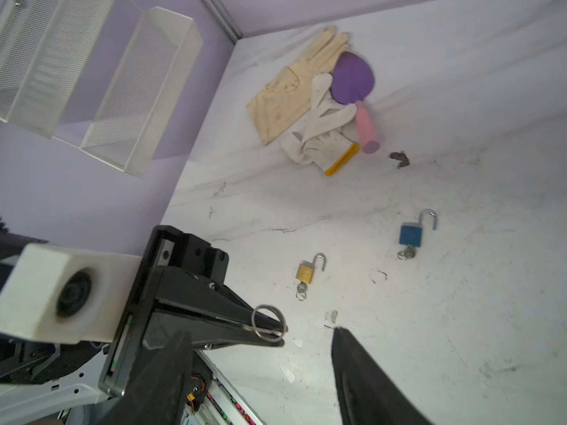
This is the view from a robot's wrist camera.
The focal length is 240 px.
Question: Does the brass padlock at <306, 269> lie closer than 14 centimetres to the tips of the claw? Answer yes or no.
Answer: No

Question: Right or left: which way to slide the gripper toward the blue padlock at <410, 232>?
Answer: Right

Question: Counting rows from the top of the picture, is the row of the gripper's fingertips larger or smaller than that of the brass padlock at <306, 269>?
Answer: Larger

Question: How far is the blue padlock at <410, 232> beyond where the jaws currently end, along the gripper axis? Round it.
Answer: Approximately 21 centimetres

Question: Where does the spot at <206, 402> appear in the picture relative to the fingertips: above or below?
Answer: Below

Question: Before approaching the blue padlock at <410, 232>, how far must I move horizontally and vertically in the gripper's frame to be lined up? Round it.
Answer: 21 centimetres right and 9 centimetres down

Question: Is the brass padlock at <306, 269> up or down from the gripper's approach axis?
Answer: Down

